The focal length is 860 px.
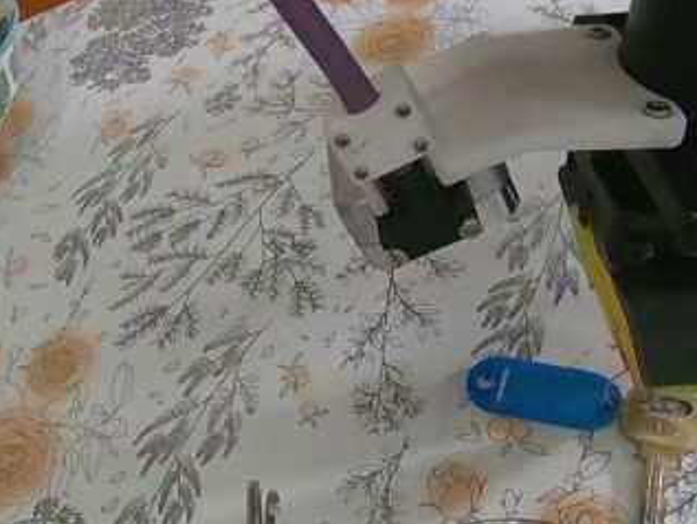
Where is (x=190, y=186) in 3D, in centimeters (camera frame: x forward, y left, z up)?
(38.1, 7.1, 3.4)

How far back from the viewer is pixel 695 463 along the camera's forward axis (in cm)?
26.3

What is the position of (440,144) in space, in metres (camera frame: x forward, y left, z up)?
(0.190, -0.019, 0.025)

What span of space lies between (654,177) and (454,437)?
0.122 meters

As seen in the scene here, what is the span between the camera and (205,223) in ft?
1.196

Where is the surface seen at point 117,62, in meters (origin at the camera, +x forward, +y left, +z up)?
(0.454, 0.124, 0.107)

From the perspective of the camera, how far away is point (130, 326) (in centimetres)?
33.4

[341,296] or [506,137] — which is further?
[341,296]

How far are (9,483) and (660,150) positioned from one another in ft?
0.781

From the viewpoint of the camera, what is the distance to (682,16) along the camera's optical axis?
0.186 metres

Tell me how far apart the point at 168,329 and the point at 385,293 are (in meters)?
0.085

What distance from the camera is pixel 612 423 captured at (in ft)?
0.904

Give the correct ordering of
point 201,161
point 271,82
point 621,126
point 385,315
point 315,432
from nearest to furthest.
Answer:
point 621,126 → point 315,432 → point 385,315 → point 201,161 → point 271,82

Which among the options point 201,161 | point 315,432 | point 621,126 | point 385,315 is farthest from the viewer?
point 201,161

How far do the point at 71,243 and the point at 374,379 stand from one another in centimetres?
15.7

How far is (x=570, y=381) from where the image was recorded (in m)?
0.277

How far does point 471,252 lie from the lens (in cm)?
33.0

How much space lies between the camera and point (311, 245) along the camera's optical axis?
1.135ft

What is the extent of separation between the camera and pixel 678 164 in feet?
0.618

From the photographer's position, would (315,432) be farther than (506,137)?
Yes

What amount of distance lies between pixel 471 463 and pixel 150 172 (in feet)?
0.670

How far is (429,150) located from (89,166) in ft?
0.842

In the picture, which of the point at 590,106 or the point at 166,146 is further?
the point at 166,146
